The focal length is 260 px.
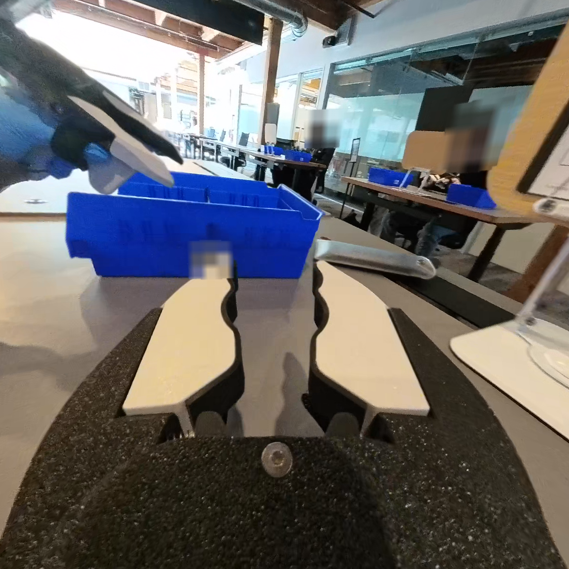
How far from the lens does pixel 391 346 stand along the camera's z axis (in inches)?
3.07

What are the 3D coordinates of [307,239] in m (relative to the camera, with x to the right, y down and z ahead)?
(0.030, -0.062, 0.348)

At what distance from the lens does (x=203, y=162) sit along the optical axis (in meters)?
1.491

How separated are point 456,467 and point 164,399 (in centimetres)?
6.4

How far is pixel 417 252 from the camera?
207.3 centimetres

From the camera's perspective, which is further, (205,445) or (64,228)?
(64,228)

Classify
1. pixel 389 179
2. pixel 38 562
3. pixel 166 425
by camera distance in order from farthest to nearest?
pixel 389 179 → pixel 166 425 → pixel 38 562

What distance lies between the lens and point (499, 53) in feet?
10.274

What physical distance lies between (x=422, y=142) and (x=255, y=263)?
6.145 feet

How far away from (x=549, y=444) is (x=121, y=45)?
7.448 metres

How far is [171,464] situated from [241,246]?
294 millimetres

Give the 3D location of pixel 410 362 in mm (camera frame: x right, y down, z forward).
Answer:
(35, 22, 73)

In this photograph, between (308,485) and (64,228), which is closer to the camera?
(308,485)

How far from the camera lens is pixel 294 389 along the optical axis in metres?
0.213

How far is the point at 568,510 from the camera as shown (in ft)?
0.553

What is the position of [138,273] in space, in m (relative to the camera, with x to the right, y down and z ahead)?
(-0.183, -0.014, 0.316)

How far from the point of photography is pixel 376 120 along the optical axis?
4434 millimetres

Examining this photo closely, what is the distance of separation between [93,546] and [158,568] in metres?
0.011

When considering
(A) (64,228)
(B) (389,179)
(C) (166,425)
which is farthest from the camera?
(B) (389,179)

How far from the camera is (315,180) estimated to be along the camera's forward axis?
3342 mm

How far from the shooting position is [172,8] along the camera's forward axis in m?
3.667

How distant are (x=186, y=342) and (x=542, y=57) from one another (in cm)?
464.0

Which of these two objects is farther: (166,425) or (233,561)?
(166,425)
